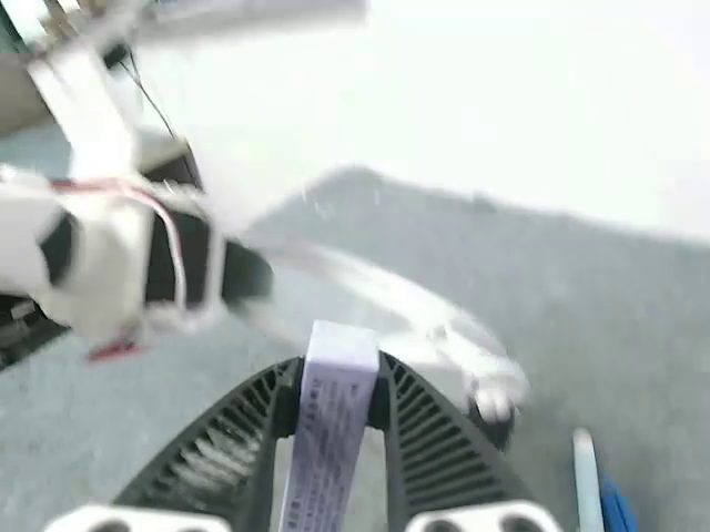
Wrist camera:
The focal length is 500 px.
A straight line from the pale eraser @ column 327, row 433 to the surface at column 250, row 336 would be 37.7cm long.
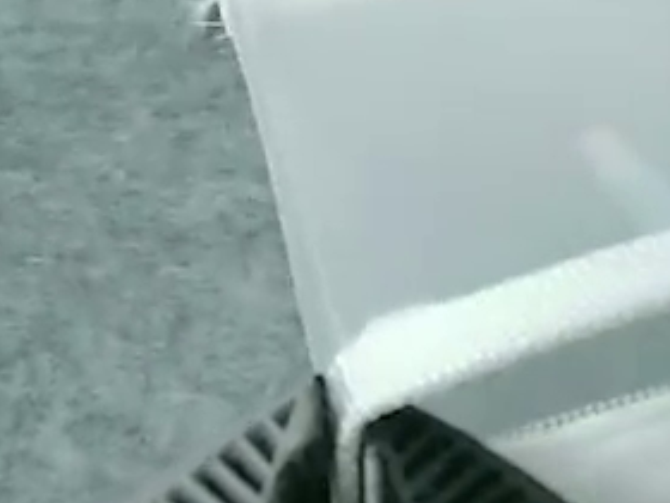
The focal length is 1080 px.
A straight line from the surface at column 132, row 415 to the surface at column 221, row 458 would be 11.5cm long.
